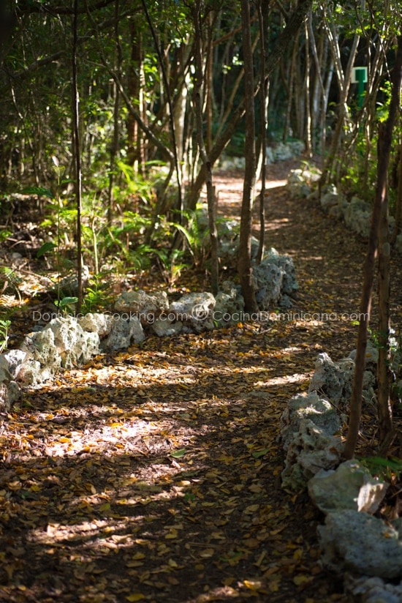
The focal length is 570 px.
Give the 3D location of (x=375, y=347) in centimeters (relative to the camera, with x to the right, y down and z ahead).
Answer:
(136, 36, 442)

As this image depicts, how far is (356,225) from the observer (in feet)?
28.9

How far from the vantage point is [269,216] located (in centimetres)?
1039

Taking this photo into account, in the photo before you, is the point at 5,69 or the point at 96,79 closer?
the point at 5,69

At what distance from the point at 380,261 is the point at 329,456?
3.50 feet

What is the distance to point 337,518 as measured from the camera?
2490 mm

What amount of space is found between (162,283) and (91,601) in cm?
460

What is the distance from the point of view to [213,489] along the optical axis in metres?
3.33

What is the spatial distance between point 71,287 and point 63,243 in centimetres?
123

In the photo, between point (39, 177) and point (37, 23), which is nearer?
point (37, 23)

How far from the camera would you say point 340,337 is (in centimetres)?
561

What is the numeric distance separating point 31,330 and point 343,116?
6393mm

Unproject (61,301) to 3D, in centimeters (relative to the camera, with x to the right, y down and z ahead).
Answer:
(-124, 0, 502)

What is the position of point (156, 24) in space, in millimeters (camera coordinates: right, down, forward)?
(-501, -3135, 6406)

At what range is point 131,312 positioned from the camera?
218 inches

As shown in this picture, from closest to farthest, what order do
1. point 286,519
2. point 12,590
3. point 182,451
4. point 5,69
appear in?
point 12,590
point 286,519
point 182,451
point 5,69

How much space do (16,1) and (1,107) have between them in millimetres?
2550

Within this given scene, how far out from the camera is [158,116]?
27.9 feet

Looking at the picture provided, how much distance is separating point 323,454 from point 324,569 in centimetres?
66

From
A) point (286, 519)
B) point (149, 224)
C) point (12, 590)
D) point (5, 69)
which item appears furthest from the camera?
point (149, 224)

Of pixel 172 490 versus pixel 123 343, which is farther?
pixel 123 343

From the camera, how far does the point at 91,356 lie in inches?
197

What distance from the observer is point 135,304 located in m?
5.52
